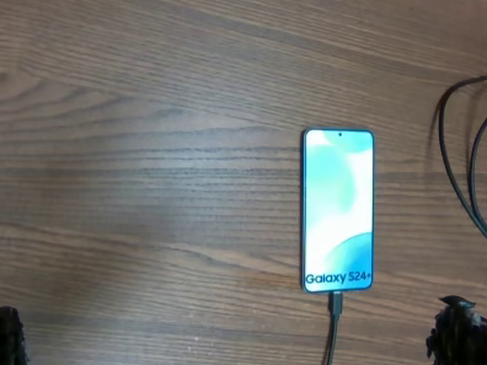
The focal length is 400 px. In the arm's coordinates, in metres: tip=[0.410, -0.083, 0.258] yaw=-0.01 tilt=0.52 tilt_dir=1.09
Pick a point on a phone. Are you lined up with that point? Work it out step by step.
Phone: pixel (337, 150)
Going straight down, the gripper lands at: (138, 227)
Gap right in the image ≈ 0.187 m
Gap up in the image ≈ 0.075 m
Image right, in the arm's axes = (cos(yaw), sin(yaw)) = (cos(-0.01), sin(-0.01)) = (1.000, -0.010)
Image up, in the arm's axes = (-sin(yaw), cos(yaw)) = (0.010, 1.000)
Move = gap right * image right + gap up * image up = 0.187 * (1.000, -0.010) + 0.075 * (0.010, 1.000) = (0.188, 0.073) m
Target = tip + move = (0.410, -0.083) + (0.188, 0.073) = (0.598, -0.010) m
Distance to move = sqrt(0.188^2 + 0.073^2) = 0.202 m
Lined up (within 0.02 m)? 0.202 >= 0.02, so no
